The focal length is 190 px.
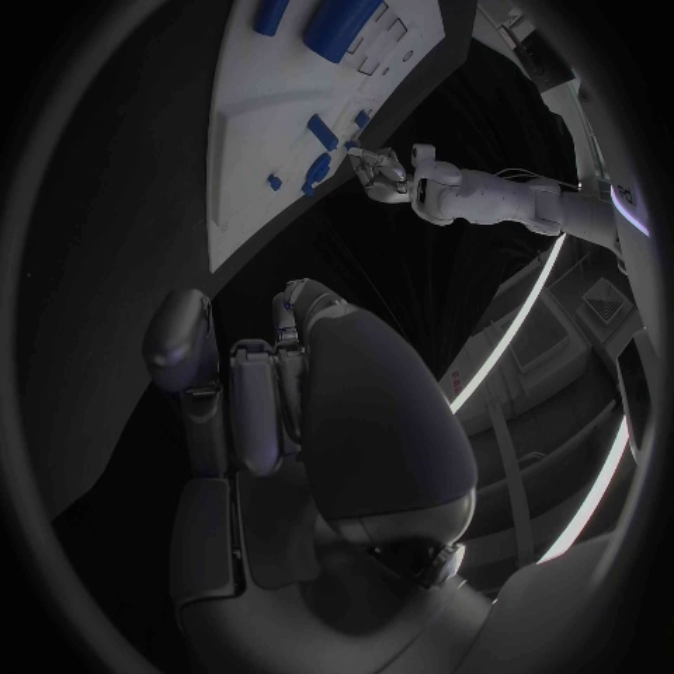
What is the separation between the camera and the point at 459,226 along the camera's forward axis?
86.5 centimetres

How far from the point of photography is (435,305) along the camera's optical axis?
1.108 m

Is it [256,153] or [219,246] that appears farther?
[219,246]

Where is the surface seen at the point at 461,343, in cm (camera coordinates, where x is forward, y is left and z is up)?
(132.2, -103.8, -4.4)

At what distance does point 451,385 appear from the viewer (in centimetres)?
314.7

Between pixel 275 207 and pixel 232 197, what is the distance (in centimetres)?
16.6

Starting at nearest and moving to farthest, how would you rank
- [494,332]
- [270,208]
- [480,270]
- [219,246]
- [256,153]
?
[256,153] < [219,246] < [270,208] < [480,270] < [494,332]

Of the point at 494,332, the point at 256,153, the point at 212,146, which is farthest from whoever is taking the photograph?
the point at 494,332

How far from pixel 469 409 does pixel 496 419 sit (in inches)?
28.08

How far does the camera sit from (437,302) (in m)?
1.097

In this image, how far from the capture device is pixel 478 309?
1213 millimetres

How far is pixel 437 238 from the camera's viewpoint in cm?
90.2

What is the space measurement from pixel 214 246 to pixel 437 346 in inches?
55.65

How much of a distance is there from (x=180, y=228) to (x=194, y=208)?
20 millimetres

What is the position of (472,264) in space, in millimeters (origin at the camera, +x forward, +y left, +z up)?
(1000, -910, 374)

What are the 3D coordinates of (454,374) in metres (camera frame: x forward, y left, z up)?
(3.229, -2.378, -0.588)

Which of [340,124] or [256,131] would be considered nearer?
[256,131]

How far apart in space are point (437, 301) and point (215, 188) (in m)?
1.239

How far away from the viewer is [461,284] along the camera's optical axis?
1064 mm

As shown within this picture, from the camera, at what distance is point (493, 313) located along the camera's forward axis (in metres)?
3.215

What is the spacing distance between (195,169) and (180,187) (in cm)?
1.7

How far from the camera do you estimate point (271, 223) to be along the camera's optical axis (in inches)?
14.46

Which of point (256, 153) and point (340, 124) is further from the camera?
point (340, 124)
